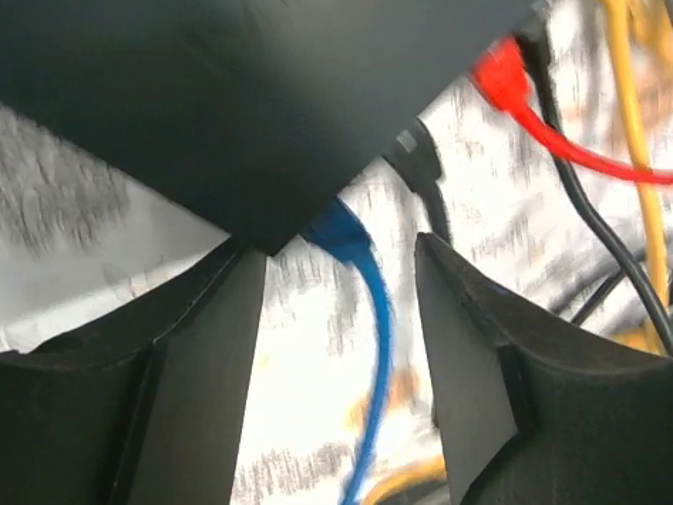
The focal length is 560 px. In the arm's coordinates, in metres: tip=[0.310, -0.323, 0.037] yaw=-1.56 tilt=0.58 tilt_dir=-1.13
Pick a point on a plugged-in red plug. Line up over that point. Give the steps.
Plugged-in red plug: at (501, 80)
Going straight down, the gripper lands at: (319, 220)
Offset right in the image ≈ 0.059 m
Offset up in the image ≈ 0.029 m
Image right, in the arm's axes = (cos(yaw), sin(yaw)) = (cos(-1.56), sin(-1.56)) = (0.011, -1.000)
Image up, in the arm's axes = (-sin(yaw), cos(yaw)) = (1.000, 0.011)
Move = offset right × image right + offset up × image up = 0.059 × (0.011, -1.000) + 0.029 × (1.000, 0.011) = (0.030, -0.059) m
Target = tip + move = (0.310, -0.323) + (0.030, -0.059) = (0.340, -0.382) m
Distance to move = √(0.030² + (-0.059)²) = 0.066 m
Lined up before moving (within 0.02 m)? 0.066 ≥ 0.02, so no
